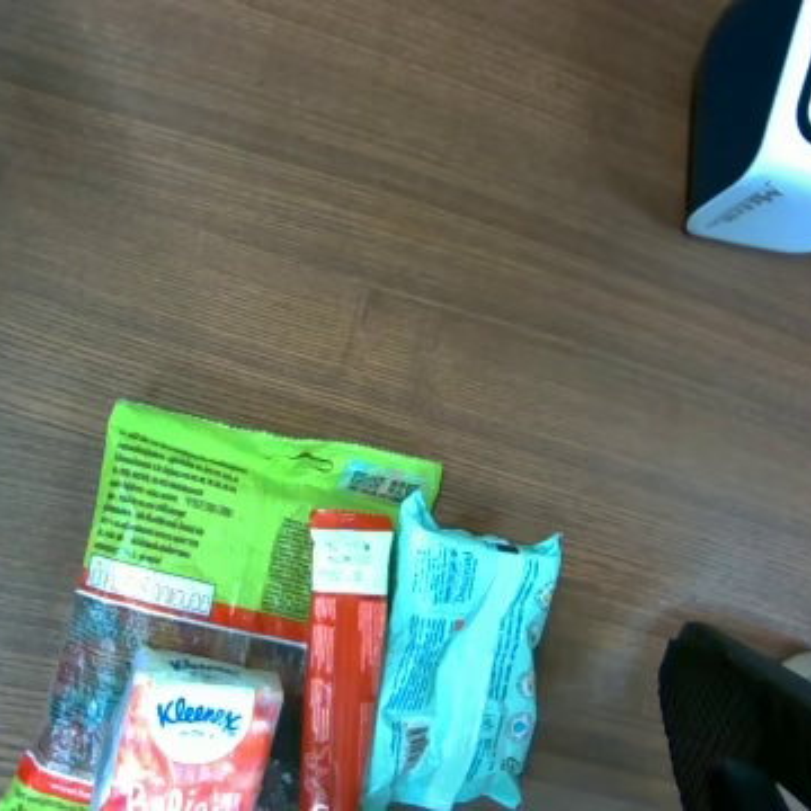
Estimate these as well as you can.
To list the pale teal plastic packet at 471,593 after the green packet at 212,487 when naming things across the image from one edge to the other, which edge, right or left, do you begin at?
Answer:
left
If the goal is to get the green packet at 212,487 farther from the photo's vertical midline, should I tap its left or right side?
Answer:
right
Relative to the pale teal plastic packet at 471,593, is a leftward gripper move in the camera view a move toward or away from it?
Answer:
away from
